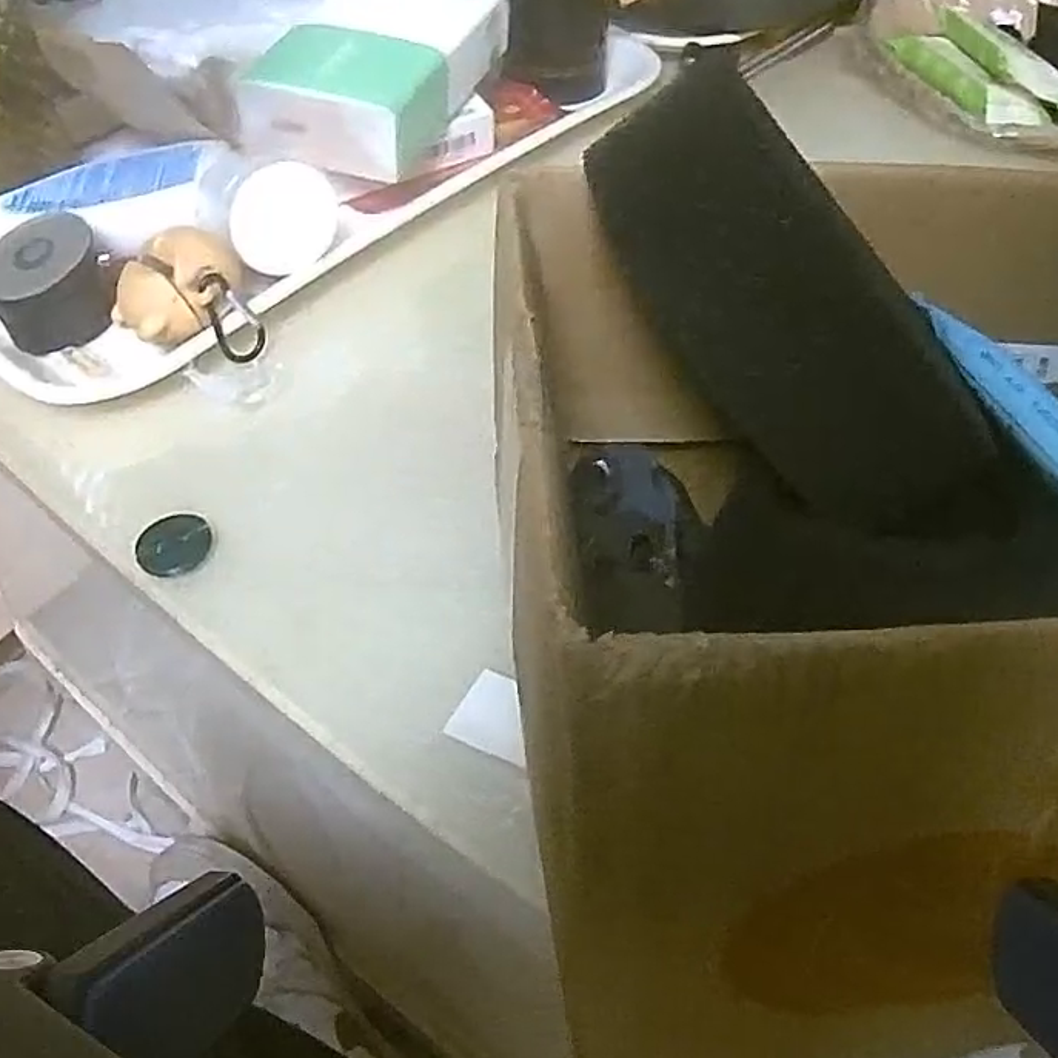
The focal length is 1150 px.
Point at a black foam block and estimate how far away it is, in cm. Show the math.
Location: (755, 274)
Endpoints: (634, 117), (928, 510)
Size in pixels = sqrt((928 - 634)^2 + (510 - 117)^2) = 491 px
Physical size ≈ 11.2 cm
Depth = focal length * physical size / size in pixels = 1150 * 11.2 / 491 = 26.2 cm
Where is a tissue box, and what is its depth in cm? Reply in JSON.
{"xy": [361, 93], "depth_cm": 48.2}
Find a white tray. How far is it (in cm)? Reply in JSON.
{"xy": [113, 364], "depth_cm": 46.6}
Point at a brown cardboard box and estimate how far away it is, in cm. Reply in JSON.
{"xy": [780, 837], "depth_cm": 18.8}
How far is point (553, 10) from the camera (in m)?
0.586
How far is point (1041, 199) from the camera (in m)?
0.279
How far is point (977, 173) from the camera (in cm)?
27.5
